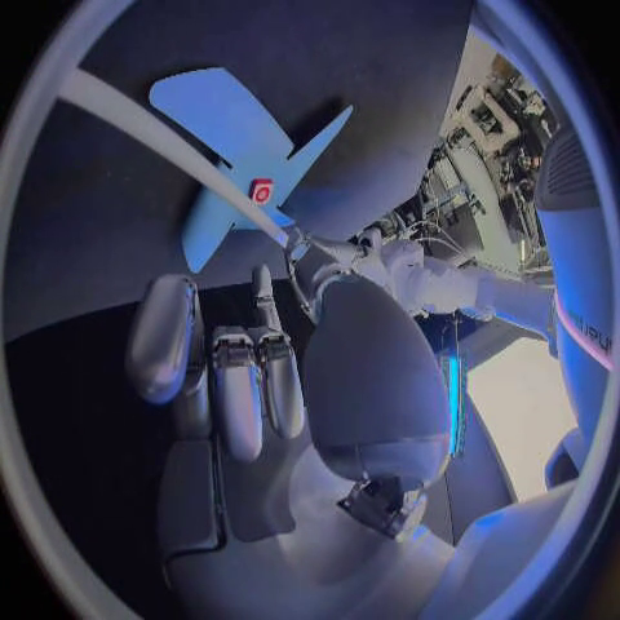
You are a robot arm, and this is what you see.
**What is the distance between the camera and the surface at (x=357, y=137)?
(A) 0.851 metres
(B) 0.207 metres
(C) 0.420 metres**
B

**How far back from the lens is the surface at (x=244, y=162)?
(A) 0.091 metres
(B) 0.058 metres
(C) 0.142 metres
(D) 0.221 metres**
C

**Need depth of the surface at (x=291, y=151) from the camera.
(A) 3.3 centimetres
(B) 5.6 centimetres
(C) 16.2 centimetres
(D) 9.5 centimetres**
C

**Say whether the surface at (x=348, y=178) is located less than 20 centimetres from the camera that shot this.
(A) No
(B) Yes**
A

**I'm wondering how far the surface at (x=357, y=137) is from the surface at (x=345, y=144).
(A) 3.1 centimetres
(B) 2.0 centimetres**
B

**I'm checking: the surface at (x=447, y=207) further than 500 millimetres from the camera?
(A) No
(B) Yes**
B

